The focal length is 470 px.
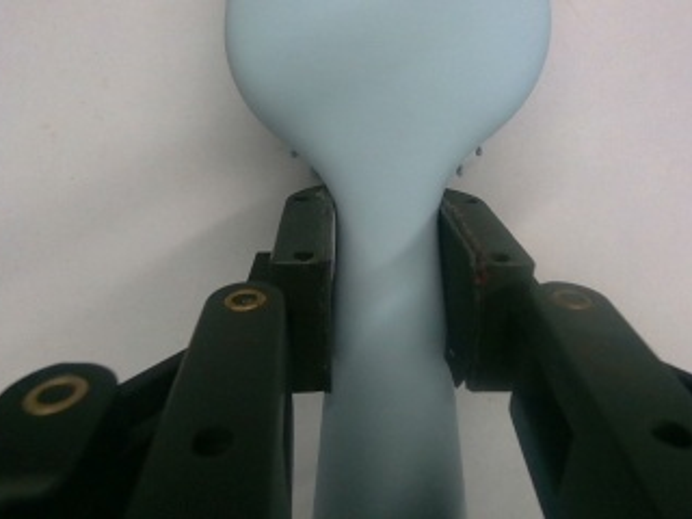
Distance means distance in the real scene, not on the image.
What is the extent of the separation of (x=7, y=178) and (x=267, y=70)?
0.100 meters

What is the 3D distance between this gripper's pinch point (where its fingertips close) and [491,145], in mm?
57

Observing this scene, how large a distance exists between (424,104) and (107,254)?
10.1 centimetres

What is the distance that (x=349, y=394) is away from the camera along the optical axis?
0.085 meters

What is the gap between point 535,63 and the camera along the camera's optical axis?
9.2 centimetres

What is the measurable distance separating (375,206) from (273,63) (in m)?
0.033

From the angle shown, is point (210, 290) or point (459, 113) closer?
point (459, 113)

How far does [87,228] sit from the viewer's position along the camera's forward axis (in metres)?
0.138

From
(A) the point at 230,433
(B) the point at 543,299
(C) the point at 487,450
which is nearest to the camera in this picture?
(A) the point at 230,433

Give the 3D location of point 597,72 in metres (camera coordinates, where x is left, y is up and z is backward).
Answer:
(-0.079, 0.058, -0.144)

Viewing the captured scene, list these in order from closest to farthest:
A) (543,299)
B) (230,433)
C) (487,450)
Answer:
1. (230,433)
2. (543,299)
3. (487,450)

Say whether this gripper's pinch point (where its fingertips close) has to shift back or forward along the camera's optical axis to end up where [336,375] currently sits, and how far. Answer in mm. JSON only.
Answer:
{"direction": "back", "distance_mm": 20}

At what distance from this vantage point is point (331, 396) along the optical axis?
87 millimetres

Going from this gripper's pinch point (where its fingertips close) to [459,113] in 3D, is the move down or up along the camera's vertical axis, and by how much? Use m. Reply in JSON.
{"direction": "up", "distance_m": 0.023}

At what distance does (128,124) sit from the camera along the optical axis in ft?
0.467

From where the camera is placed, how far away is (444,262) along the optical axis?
0.304ft

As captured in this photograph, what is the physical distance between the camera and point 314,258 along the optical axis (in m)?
0.077

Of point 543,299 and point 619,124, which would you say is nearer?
point 543,299

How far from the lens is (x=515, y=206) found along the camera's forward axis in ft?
0.452

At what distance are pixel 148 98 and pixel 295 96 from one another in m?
0.076

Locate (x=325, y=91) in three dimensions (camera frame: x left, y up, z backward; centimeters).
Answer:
(0.4, 3.1, -8.8)

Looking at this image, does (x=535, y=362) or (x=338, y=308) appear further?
(x=338, y=308)

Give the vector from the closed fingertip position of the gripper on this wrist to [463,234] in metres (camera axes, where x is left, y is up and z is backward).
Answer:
(-0.014, 0.000, 0.023)

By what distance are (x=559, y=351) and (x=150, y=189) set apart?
12.0cm

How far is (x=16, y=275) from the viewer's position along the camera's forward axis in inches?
5.35

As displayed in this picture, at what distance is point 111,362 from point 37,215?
0.160ft

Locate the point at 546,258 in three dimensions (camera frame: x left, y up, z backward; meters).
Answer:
(-0.058, 0.000, -0.135)
